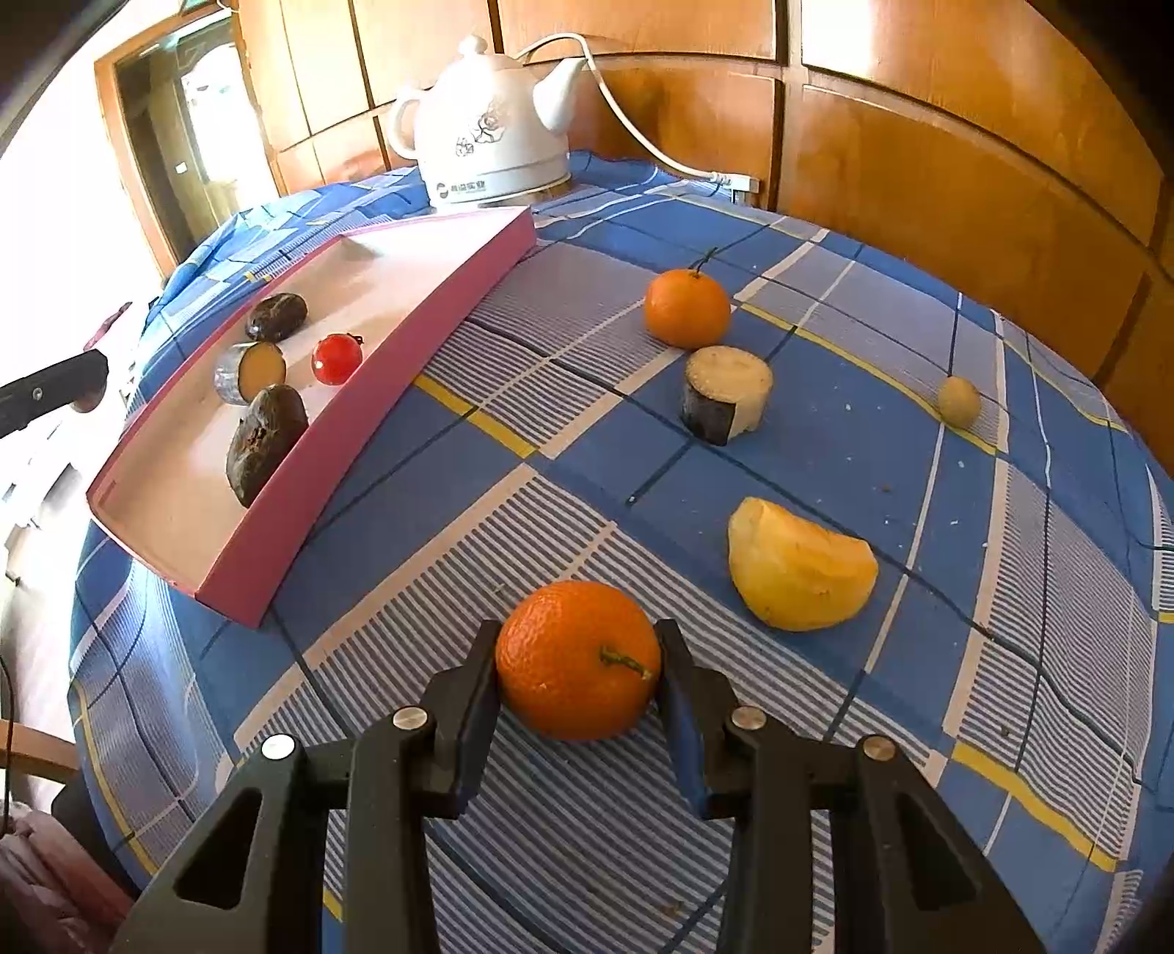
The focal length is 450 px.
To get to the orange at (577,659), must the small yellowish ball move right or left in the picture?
Left.
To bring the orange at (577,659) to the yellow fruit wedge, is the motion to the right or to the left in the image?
Right.
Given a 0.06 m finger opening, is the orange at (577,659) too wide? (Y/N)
N.
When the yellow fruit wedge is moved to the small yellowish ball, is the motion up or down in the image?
Up.
